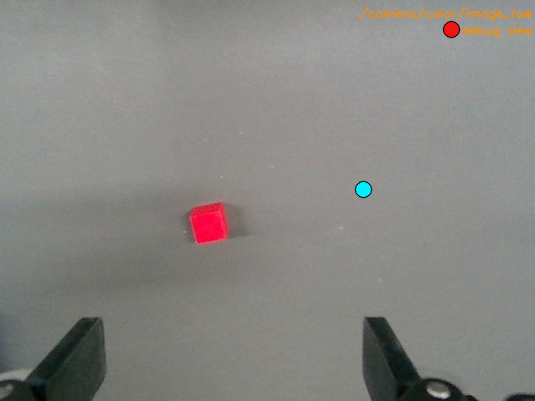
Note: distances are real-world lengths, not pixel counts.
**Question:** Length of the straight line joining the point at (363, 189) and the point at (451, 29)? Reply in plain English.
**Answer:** Straight-line distance, the point at (363, 189) to the point at (451, 29): 20.7 centimeters.

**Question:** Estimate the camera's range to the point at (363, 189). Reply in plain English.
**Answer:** The point at (363, 189) lies at roughly 54.0 centimeters from the camera.

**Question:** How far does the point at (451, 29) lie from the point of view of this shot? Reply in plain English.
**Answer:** The camera is separated from the point at (451, 29) by 49.5 centimeters.

